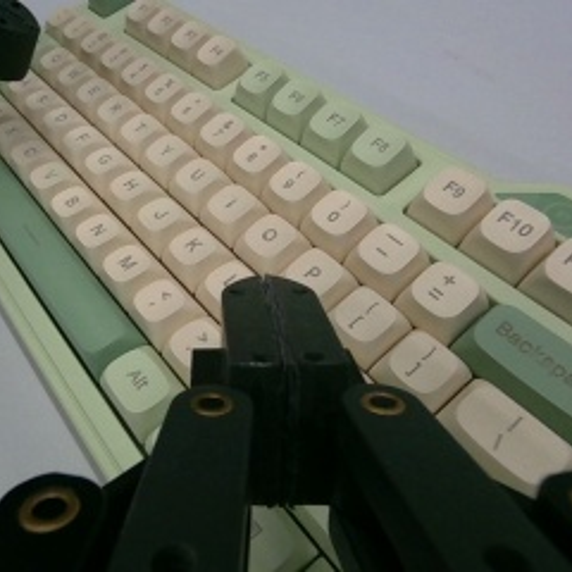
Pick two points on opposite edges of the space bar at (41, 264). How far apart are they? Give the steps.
Physical span ≈ 1.7 cm
Opposite edges: (26, 275), (68, 245)
Span in pixels = √((68 - 26)² + (275 - 245)²) = 52 px
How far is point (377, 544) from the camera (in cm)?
6.0
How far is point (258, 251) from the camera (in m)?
0.15
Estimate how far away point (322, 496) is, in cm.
7.5
